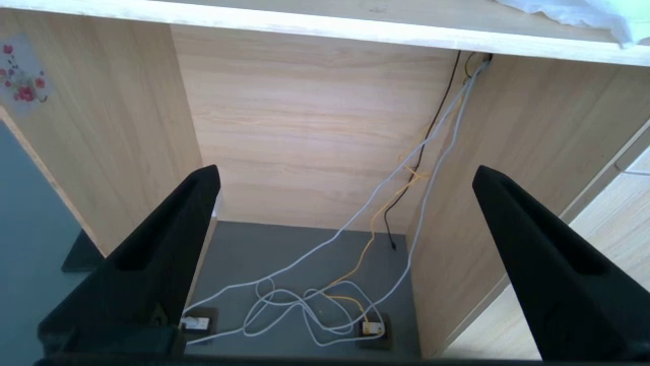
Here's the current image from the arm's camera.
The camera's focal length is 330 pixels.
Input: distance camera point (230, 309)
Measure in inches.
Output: 43.0 inches.
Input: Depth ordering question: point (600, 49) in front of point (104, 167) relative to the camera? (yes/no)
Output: Yes.
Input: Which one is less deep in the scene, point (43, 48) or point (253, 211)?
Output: Point (43, 48).
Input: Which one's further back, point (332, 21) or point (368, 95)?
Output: Point (368, 95).
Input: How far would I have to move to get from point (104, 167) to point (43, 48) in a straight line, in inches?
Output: 8.5 inches.
